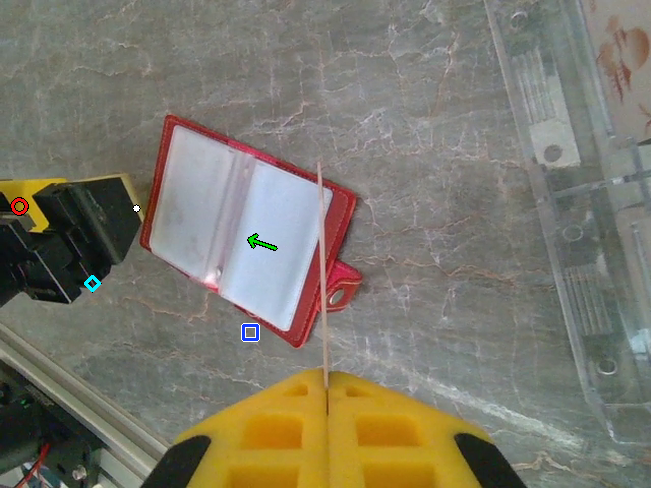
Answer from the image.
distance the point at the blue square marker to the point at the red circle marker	191 mm
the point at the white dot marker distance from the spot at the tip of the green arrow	91 mm
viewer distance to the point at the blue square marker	275 mm
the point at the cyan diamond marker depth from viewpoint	250 mm
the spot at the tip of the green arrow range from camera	257 mm
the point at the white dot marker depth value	280 mm
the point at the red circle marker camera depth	284 mm
